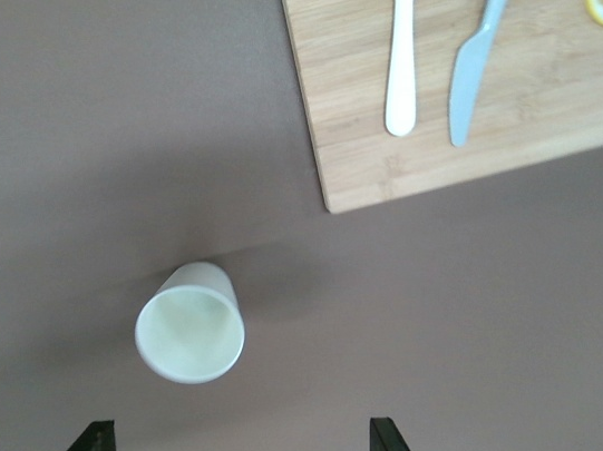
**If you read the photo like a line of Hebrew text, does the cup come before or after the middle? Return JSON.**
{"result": "after"}

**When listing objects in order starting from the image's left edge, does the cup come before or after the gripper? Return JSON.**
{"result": "before"}

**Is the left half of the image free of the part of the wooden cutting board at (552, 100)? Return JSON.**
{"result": "yes"}

